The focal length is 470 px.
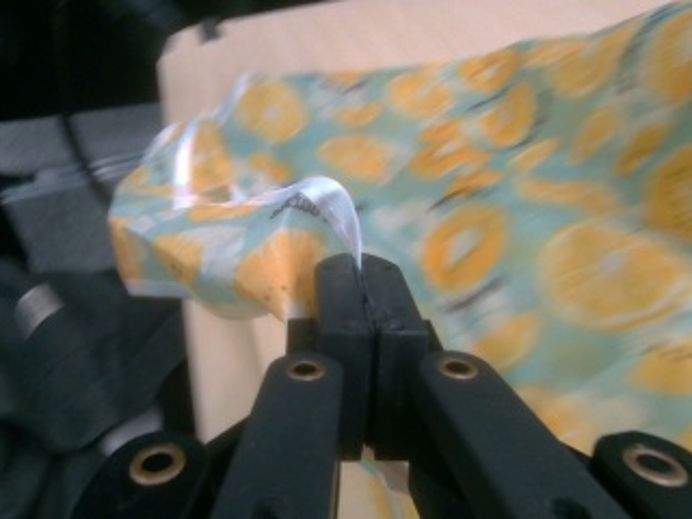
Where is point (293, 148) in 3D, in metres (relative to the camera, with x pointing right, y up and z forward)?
(-0.036, 0.074, 0.311)

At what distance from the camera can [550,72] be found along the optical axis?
11.21 inches

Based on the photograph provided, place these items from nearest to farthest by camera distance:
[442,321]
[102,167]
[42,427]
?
[442,321] < [42,427] < [102,167]

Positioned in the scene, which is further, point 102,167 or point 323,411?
point 102,167

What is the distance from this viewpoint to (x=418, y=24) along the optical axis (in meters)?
0.45

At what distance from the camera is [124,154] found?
4.428 ft

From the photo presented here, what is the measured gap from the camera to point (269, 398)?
0.06 meters

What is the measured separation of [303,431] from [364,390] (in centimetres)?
2.3

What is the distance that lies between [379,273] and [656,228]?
0.16 metres

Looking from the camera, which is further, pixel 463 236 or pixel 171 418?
pixel 171 418

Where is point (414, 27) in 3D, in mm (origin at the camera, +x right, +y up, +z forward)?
(63, 218, 445)

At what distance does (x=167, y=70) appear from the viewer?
0.41m

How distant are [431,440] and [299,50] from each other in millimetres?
420

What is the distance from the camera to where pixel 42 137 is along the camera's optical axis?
1.45 m

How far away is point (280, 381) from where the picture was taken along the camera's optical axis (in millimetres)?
68

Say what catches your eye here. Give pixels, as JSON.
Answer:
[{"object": "cloth", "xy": [262, 236]}]

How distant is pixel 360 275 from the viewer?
0.10 m

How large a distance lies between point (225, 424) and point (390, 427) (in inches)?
6.00
